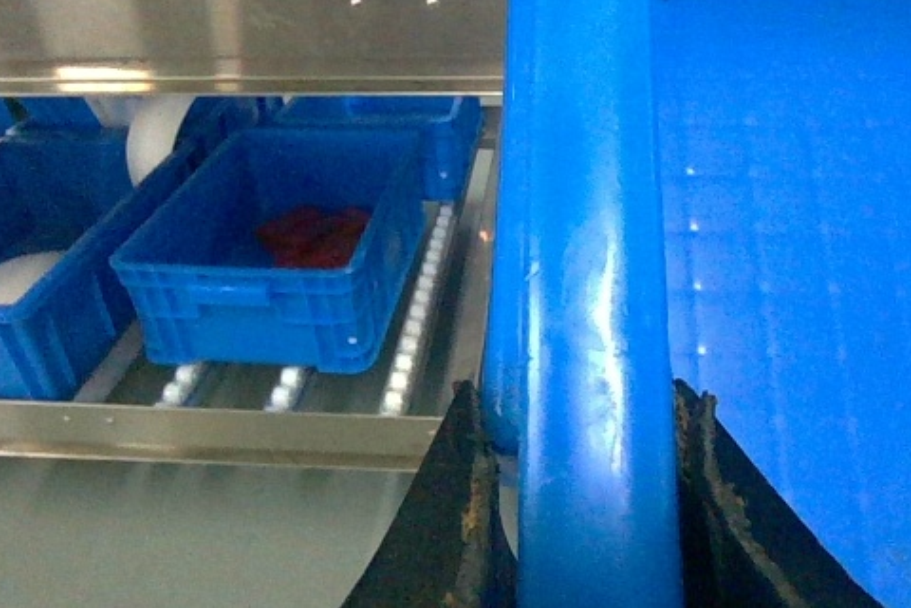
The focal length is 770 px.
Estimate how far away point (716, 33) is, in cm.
28.7
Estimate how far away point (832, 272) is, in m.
0.246
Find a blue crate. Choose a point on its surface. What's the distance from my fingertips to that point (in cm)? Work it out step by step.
Where the fingertips would meet: at (578, 411), depth ≈ 10.0 cm
Blue crate: at (209, 295), depth ≈ 91.0 cm
Forward = object depth - fingertip depth = 91.0 - 10.0 = 81.0 cm
Right of the fingertips ≈ -36.7 cm
Down from the fingertips ≈ 4.5 cm
Distance = √(forward² + right² + down²) = √(81.0² + (-36.7)² + 4.5²) = 89.0 cm
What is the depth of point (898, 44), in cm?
28.2
